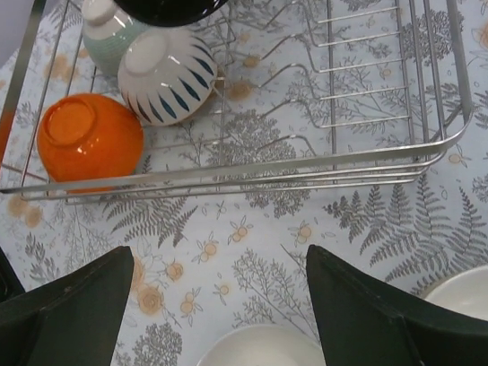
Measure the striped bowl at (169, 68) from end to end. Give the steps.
True span ~ 10.1 cm
Endpoints: (132, 109), (201, 39)
Span in pixels = sqrt((201 - 132)**2 + (109 - 39)**2) = 98 px
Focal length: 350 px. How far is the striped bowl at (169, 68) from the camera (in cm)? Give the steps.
Distance = focal length * true span / span in pixels = 350 * 10.1 / 98 = 36.1 cm
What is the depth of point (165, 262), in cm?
36.6
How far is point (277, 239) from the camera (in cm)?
33.1
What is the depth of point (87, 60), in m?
0.512
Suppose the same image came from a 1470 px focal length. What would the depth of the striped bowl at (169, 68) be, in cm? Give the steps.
Distance = focal length * true span / span in pixels = 1470 * 10.1 / 98 = 151.5 cm
